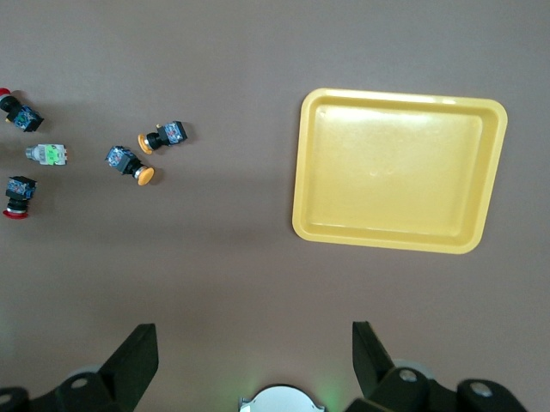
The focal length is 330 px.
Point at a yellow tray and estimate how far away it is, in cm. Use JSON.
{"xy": [396, 169], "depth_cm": 58.9}
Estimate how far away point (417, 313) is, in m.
0.65
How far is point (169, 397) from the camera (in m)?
0.74
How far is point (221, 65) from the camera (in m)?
0.57
